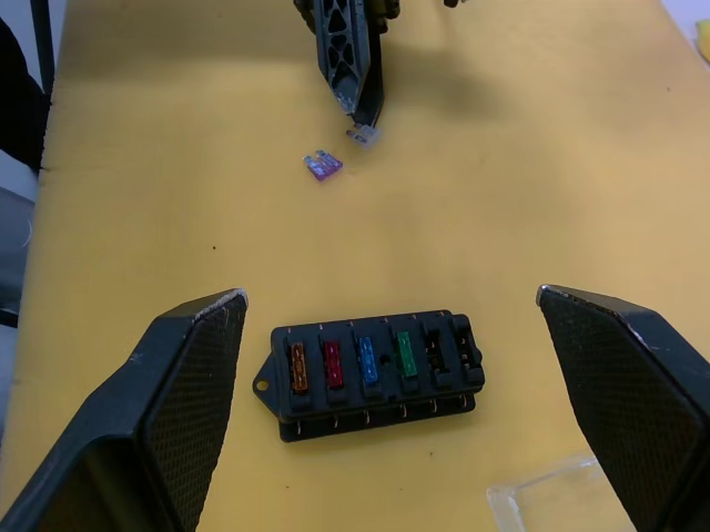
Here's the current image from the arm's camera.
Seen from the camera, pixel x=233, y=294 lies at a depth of 10.0cm.
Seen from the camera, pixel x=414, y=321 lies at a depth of 19.8cm.
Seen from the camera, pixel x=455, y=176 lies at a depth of 27.1cm.
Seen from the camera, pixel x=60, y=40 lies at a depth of 25.9cm.
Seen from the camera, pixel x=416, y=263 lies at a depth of 23.9cm.
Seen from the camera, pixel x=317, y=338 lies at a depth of 18.5cm.
